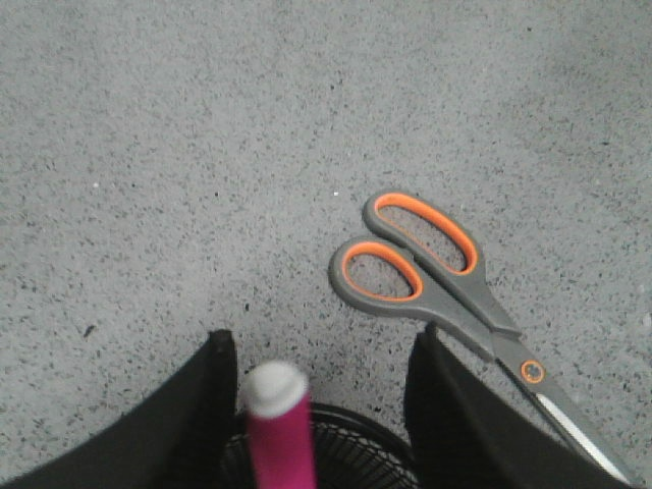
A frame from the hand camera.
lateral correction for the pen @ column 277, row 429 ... Left.
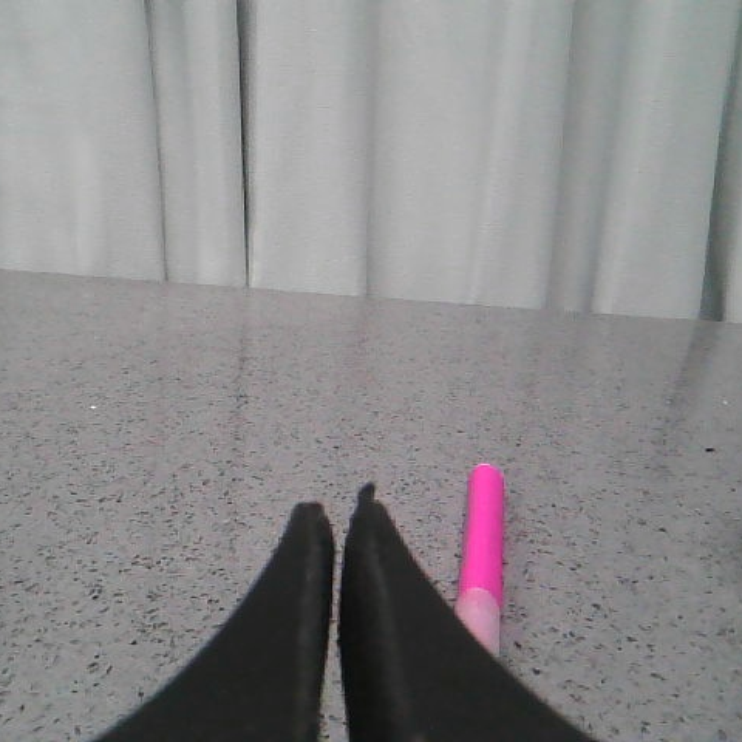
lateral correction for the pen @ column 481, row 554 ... Right.
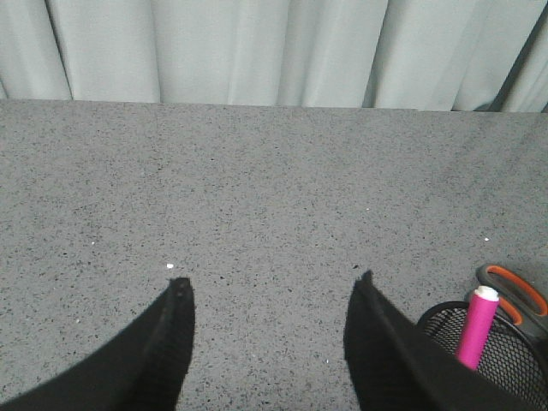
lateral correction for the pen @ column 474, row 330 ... Right.
